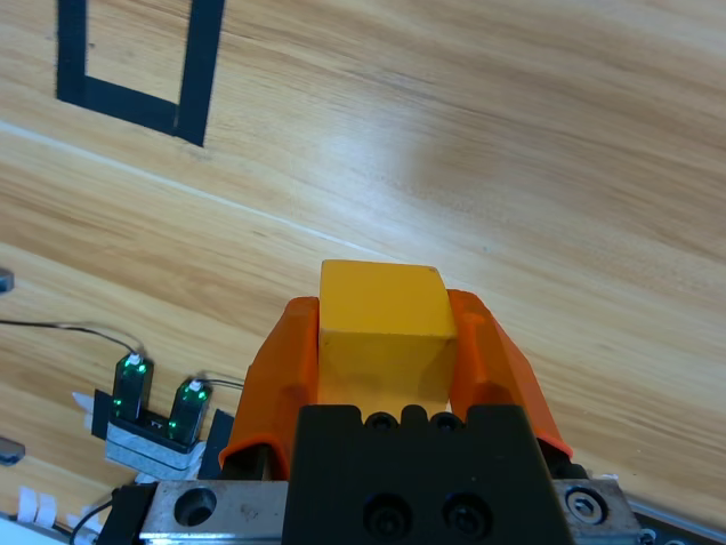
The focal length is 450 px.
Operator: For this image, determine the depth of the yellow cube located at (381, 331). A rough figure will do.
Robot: 5 inches
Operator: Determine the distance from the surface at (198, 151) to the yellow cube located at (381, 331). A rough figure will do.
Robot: 8 inches
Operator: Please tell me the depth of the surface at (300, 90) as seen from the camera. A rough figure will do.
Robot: 10 inches
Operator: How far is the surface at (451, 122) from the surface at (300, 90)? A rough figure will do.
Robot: 3 inches
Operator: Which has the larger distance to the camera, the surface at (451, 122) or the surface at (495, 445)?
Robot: the surface at (451, 122)
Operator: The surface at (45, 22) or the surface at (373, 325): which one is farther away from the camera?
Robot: the surface at (45, 22)
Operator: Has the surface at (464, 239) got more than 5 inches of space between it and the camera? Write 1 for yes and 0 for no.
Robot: 1
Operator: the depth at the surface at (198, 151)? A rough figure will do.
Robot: 11 inches
